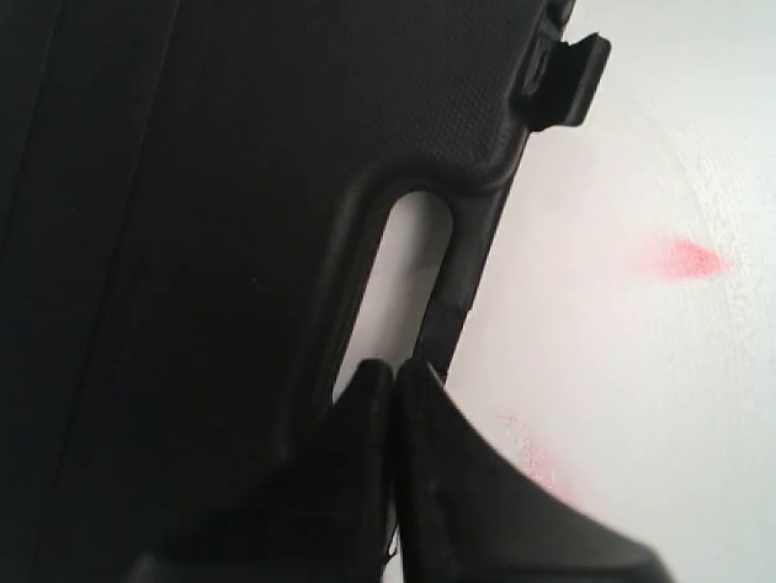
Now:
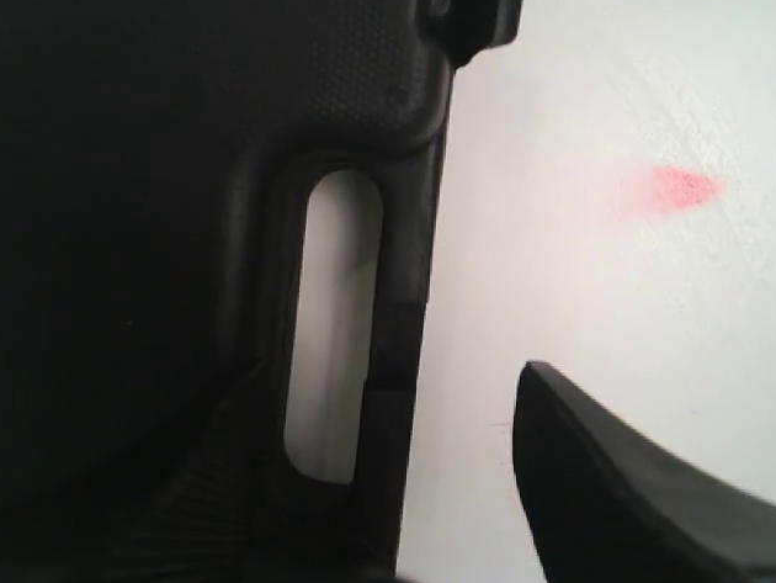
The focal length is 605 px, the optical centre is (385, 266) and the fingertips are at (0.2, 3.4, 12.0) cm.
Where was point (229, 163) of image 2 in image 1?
[347, 176]
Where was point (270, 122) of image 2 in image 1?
[384, 152]
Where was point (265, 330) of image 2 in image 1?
[343, 305]
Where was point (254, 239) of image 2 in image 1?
[352, 235]
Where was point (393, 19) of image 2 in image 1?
[493, 94]
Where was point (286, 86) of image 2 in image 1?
[402, 129]
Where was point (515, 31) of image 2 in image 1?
[583, 119]
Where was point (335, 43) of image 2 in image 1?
[446, 104]
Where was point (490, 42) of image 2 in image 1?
[562, 122]
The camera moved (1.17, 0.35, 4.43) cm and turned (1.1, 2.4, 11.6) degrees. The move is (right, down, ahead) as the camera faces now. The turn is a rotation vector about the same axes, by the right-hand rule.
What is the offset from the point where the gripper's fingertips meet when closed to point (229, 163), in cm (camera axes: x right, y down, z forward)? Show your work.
In image 1: (347, 176)
Lens distortion: small
With the camera's turn undone = (347, 176) rotated by (-1.1, -2.4, -11.6) degrees = (306, 199)
Parallax in x = 306 - 229 = 77 px
Pixels from centre = 306 - 385 = -79 px
Depth = (focal length * move right - pixels from centre * move ahead) / parallax = (605 * 1.17 - (-79) * 4.43) / 77 = (707.85 - (-349.97)) / 77 = 1057.82 / 77 = 13.7 cm
Right of the camera = (x - centre x) * depth / focal length = (229 - 385) * 13.7 / 605 = -3.5 cm
Down from the camera = (y - centre y) * depth / focal length = (163 - 266) * 13.7 / 605 = -2.3 cm
From the fingertips = (right, down, depth) - fingertips = (-3.5, -2.3, 13.7) - (0.2, 3.4, 12.0) = (-3.7, -5.7, 1.7) cm
Between the fingers? no
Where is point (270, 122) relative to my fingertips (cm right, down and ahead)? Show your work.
In image 1: (384, 152)
Lens distortion: small
With the camera's turn undone = (384, 152) rotated by (-1.1, -2.4, -11.6) degrees = (337, 169)
Parallax in x = 337 - 270 = 67 px
Pixels from centre = 337 - 385 = -48 px
Depth = (focal length * move right - pixels from centre * move ahead) / parallax = (605 * 1.17 - (-48) * 4.43) / 67 = (707.85 - (-212.64)) / 67 = 920.49 / 67 = 13.7 cm
Right of the camera = (x - centre x) * depth / focal length = (270 - 385) * 13.7 / 605 = -2.6 cm
Down from the camera = (y - centre y) * depth / focal length = (122 - 266) * 13.7 / 605 = -3.3 cm
From the fingertips = (right, down, depth) - fingertips = (-2.6, -3.3, 13.7) - (0.2, 3.4, 12.0) = (-2.8, -6.7, 1.7) cm
Between the fingers? no
